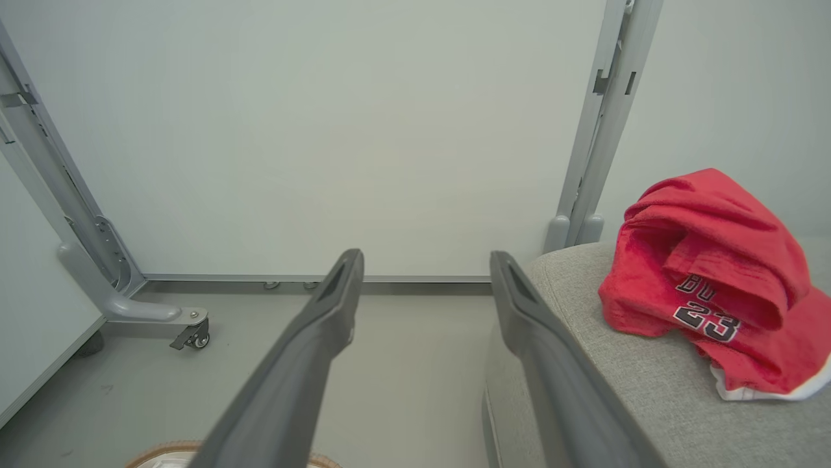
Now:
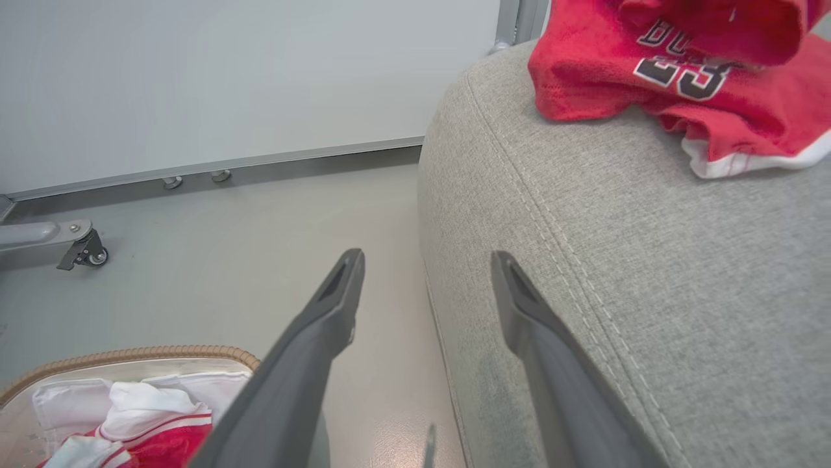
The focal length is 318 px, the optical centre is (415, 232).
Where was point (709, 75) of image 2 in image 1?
[725, 327]
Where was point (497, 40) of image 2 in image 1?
[558, 213]
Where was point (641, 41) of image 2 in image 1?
[678, 288]
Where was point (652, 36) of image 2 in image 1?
[686, 286]
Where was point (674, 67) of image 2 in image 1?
[701, 317]
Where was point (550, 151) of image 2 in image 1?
[614, 353]
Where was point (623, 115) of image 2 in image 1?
[668, 335]
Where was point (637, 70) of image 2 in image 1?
[676, 315]
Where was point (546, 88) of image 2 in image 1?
[611, 309]
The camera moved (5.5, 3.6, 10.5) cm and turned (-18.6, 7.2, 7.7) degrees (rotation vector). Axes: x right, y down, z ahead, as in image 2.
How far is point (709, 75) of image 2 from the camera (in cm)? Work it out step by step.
Match in image 1: (725, 327)
Lens distortion: too large to triangulate
Depth ≈ 13.8 cm
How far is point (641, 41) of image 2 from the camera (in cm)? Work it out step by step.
Match in image 1: (678, 288)
Lens distortion: too large to triangulate
Depth ≈ 15.9 cm
